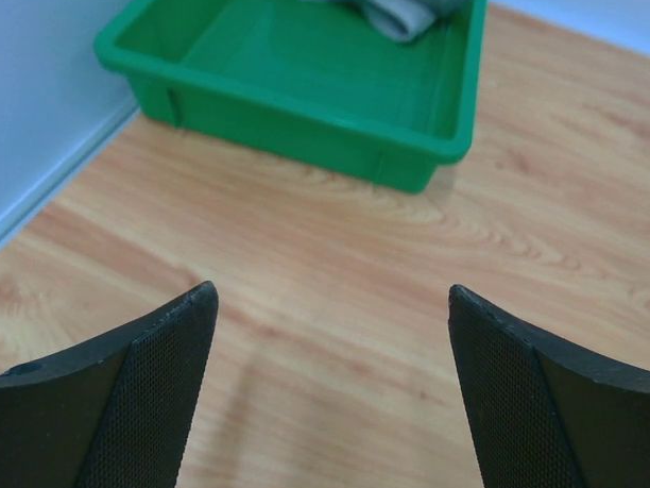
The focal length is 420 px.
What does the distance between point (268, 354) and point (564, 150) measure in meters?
0.299

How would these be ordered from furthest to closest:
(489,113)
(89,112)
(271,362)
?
(489,113)
(89,112)
(271,362)

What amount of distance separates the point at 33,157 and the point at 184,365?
0.253m

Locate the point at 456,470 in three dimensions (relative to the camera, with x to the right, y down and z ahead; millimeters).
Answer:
(67, 116, 210)

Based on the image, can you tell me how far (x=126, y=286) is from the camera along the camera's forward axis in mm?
245

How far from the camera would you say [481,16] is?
1.072ft

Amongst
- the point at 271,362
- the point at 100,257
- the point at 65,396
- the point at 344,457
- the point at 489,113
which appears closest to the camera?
the point at 65,396

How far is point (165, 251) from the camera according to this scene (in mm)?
259

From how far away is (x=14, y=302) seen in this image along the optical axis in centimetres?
23.3

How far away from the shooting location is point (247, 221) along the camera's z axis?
27.7cm

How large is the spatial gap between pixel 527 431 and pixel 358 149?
0.212 m

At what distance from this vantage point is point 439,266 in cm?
27.4

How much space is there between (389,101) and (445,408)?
0.246 metres

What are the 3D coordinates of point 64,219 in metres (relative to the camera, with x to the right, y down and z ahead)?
(-0.165, -0.015, 0.264)

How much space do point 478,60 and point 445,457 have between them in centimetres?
26.3

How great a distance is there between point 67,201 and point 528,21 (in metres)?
0.486

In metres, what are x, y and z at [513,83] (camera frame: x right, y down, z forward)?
(0.180, -0.154, 0.389)

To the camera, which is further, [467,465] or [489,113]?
[489,113]

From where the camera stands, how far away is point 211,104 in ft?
0.901

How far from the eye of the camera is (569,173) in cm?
33.3

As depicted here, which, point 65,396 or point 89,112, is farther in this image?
point 89,112

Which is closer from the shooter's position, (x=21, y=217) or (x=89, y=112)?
(x=21, y=217)

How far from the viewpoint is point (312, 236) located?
27.6cm
